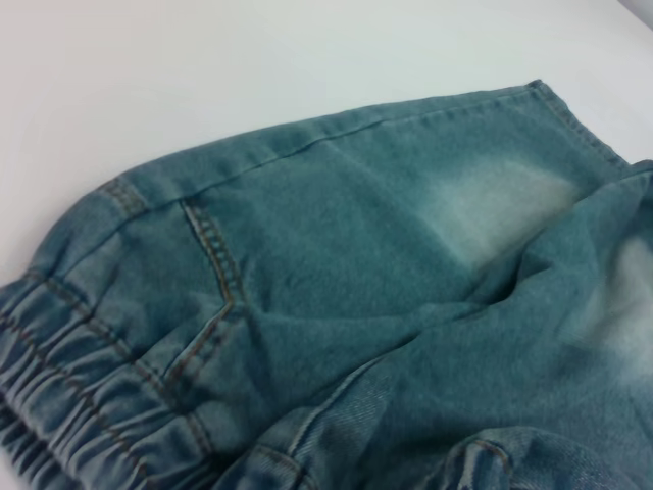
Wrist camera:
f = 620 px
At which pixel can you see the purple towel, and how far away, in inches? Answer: I'd need a view that shows the purple towel, and this one doesn't.
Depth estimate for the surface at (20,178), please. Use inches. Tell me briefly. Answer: 10.9 inches.
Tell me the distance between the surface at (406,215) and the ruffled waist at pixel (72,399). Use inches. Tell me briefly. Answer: Around 8.3 inches.
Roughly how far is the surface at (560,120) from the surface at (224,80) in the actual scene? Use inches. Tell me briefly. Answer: It comes to 11.6 inches.
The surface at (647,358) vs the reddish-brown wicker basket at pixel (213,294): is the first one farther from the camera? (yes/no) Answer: I can't find the reddish-brown wicker basket in this picture.
